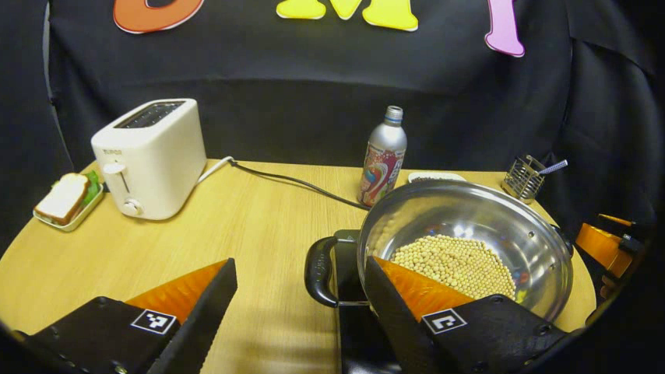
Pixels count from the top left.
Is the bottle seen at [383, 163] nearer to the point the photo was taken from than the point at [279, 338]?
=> No.
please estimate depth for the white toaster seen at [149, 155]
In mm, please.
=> 256 mm.
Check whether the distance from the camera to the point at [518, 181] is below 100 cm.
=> Yes.
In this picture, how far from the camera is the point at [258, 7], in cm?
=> 39.4 cm.
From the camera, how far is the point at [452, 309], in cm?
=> 8.3 cm.
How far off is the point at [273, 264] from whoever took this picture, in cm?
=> 29.3 cm.
